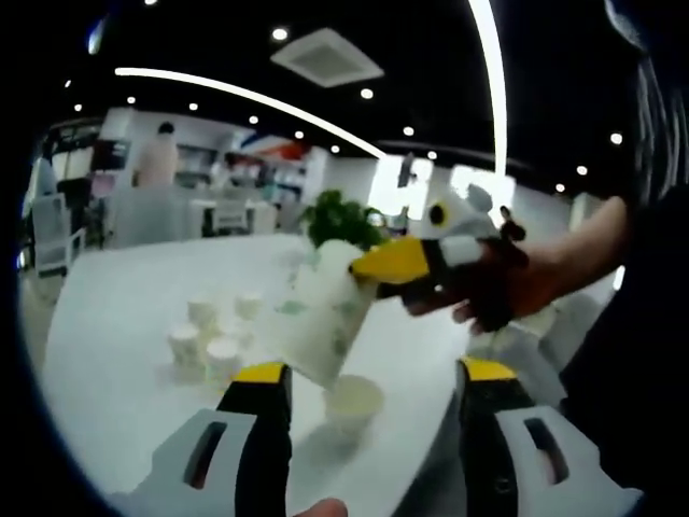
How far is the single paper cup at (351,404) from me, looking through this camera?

9 inches

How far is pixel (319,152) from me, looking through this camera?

243 inches

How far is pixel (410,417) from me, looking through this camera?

12 inches

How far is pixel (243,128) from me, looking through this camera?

162 inches

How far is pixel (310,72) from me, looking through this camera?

74 inches

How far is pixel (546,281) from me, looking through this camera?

7 inches

